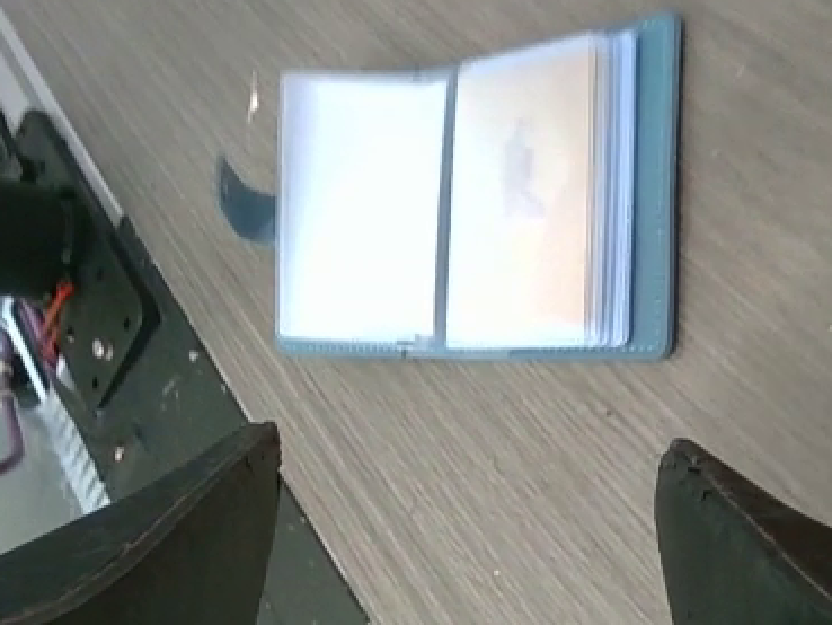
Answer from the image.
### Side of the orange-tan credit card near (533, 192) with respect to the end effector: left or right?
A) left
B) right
B

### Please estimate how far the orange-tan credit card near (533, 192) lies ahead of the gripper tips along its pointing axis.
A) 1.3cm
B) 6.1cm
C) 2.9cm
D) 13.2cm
D

